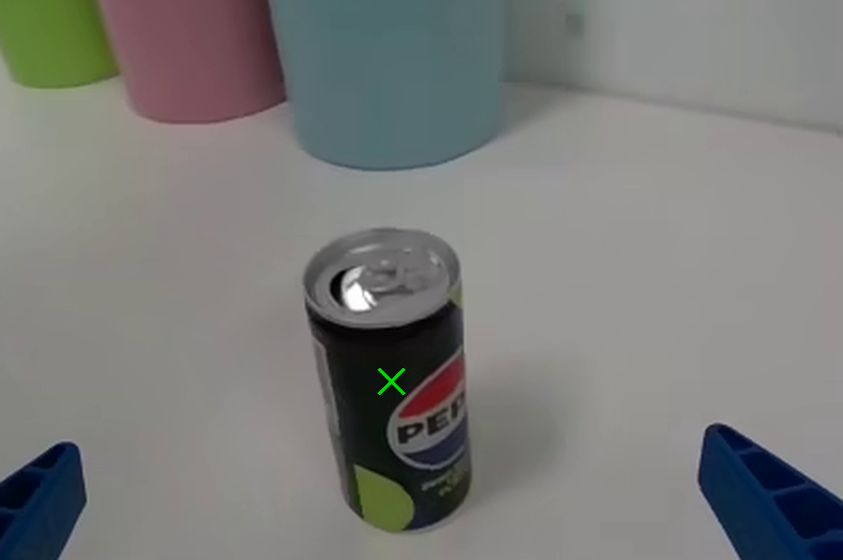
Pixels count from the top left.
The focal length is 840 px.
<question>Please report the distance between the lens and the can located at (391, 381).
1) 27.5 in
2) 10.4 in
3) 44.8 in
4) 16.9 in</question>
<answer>2)</answer>
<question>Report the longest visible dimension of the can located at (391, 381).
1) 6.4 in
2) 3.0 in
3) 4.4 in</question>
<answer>3)</answer>
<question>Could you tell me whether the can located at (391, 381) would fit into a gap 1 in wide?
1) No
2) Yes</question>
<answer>1)</answer>
